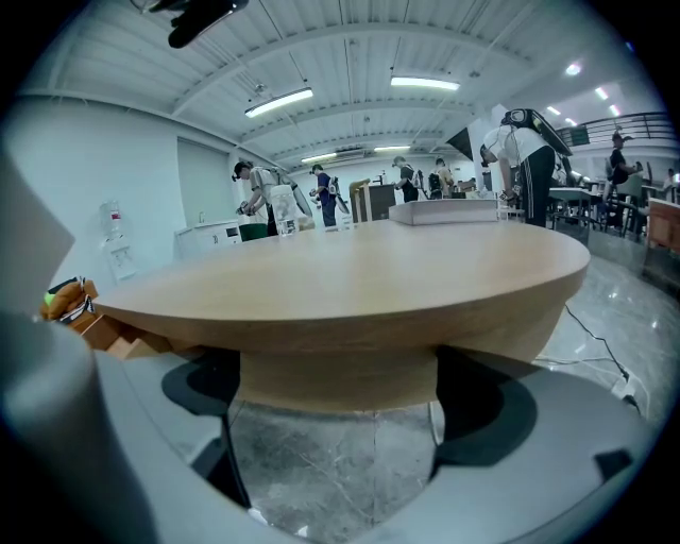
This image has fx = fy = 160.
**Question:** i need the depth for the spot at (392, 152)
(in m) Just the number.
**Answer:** 4.27

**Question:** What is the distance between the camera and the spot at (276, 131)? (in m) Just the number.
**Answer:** 2.77

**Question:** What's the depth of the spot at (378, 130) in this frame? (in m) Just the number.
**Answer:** 3.63

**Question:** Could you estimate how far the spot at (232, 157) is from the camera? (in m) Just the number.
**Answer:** 2.98

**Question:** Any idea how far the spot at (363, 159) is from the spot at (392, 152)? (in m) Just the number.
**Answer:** 0.96

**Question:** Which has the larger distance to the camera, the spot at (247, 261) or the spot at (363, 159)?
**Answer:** spot at (363, 159)

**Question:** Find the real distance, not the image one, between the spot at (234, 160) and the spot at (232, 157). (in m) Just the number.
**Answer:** 0.11

